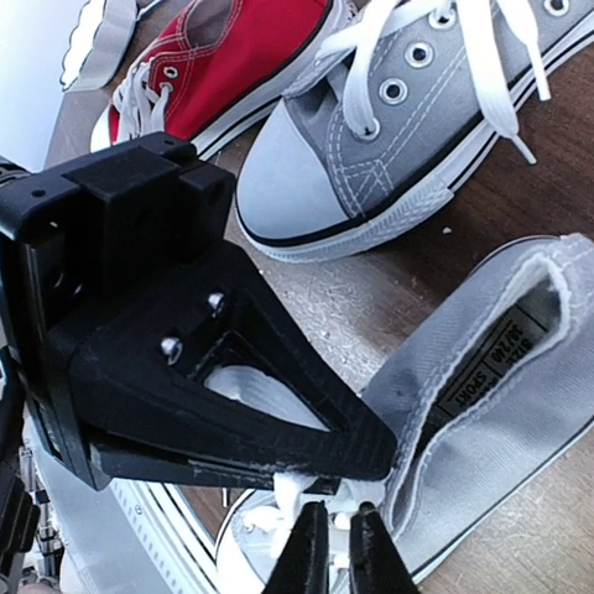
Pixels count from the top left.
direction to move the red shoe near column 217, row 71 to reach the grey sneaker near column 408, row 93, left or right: right
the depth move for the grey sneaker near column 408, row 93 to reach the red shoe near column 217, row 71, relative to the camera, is farther
